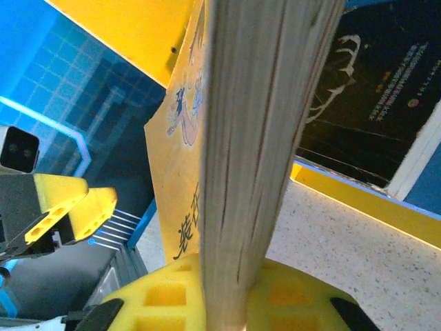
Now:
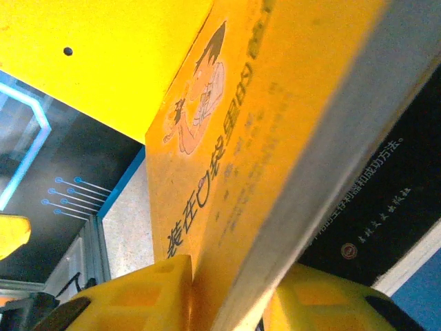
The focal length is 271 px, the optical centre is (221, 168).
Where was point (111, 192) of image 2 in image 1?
[140, 219]
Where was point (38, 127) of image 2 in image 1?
[80, 158]
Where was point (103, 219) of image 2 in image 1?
[136, 245]
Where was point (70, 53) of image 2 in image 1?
[176, 50]
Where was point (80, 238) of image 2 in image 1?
[113, 268]
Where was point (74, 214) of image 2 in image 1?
[106, 243]
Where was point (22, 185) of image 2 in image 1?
hidden
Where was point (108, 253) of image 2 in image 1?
[148, 271]
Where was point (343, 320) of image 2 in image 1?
on the gripper
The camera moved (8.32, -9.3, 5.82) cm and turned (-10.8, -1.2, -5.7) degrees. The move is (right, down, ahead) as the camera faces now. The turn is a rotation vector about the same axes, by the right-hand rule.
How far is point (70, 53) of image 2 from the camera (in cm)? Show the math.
Same point in image 1: (176, 50)
Lens distortion: small
With the camera's turn undone = (176, 50) rotated by (10.8, 1.2, 5.7) degrees = (193, -21)
Shift in x = 193 - 70 = 123 px
Pixels from centre = 193 - 221 = -28 px
Depth = (focal length * move right - pixels from centre * move ahead) / shift = (271 * 8.32 - (-28) * 5.82) / 123 = (2254.72 - (-162.96)) / 123 = 2417.68 / 123 = 19.7 cm
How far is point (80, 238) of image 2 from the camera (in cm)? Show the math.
Same point in image 1: (113, 268)
Lens distortion: small
With the camera's turn undone = (113, 268) rotated by (10.8, 1.2, 5.7) degrees = (118, 203)
Shift in x = 118 - 80 = 38 px
Pixels from centre = 118 - 221 = -103 px
Depth = (focal length * move right - pixels from centre * move ahead) / shift = (271 * 8.32 - (-103) * 5.82) / 38 = (2254.72 - (-599.46)) / 38 = 2854.18 / 38 = 75.1 cm
